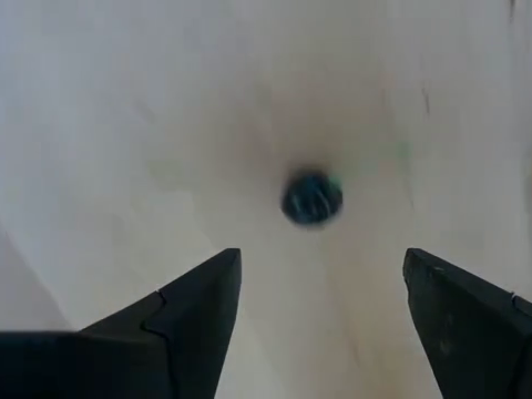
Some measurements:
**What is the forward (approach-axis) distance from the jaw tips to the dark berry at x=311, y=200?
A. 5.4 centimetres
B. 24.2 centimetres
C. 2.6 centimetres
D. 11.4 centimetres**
A

